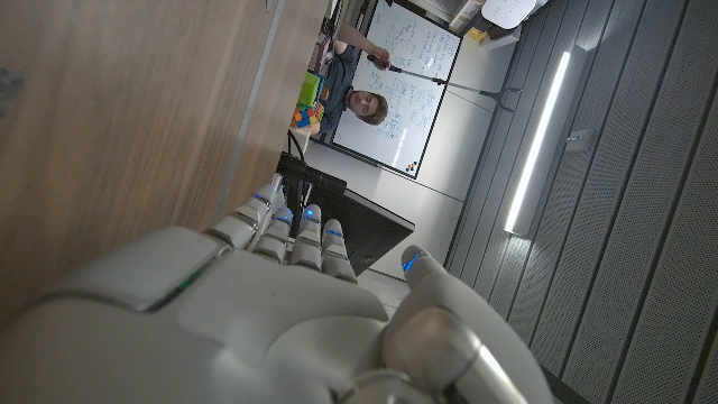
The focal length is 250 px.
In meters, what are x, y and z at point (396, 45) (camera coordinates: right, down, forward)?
(0.350, -1.240, 2.051)

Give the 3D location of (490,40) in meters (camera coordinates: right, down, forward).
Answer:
(1.220, -1.378, 2.219)

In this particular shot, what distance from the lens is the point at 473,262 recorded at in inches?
82.00

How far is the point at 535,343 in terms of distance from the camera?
4.718ft

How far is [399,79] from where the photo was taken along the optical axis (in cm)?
203.1

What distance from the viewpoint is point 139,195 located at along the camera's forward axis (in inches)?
5.67

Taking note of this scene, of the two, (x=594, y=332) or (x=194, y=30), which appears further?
(x=594, y=332)

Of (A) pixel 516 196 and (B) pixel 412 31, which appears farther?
(B) pixel 412 31

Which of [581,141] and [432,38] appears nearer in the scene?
[581,141]

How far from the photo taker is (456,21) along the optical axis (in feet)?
6.728

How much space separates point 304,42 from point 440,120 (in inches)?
83.67

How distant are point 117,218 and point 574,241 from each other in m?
1.870

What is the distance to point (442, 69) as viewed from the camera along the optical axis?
213.9 cm

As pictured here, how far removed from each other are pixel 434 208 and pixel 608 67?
1.404 meters

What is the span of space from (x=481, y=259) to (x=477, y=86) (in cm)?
147.8

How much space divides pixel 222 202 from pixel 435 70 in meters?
2.309

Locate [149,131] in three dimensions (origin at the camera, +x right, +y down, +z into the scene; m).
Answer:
(-0.111, -0.038, 0.135)

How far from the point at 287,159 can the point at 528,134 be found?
6.768ft

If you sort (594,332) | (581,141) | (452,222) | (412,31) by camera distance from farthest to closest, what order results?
(452,222) → (412,31) → (581,141) → (594,332)

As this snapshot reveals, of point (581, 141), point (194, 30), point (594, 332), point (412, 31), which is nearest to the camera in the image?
point (194, 30)

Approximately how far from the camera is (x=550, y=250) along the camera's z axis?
1.512 m

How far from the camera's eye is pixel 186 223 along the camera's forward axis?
0.689ft

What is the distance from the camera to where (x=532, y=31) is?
7.292 feet
